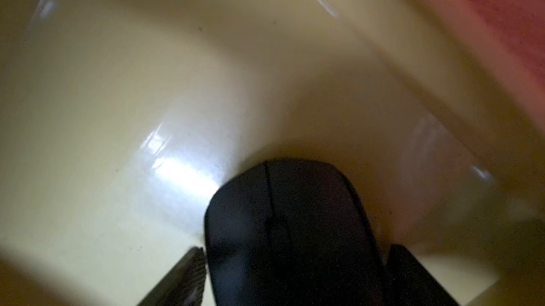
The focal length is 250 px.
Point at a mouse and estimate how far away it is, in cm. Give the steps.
Position in the image: (266, 257)
Edge pixels: (208, 273), (376, 246)
Apparent span = sqrt((376 - 208)^2 + (273 - 246)^2) = 170 px
True span: about 5.7 cm
Depth = focal length * true span / apparent span = 250 * 5.7 / 170 = 8.4 cm
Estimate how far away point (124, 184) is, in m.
0.100
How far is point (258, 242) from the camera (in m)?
0.082
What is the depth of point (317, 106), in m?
0.089
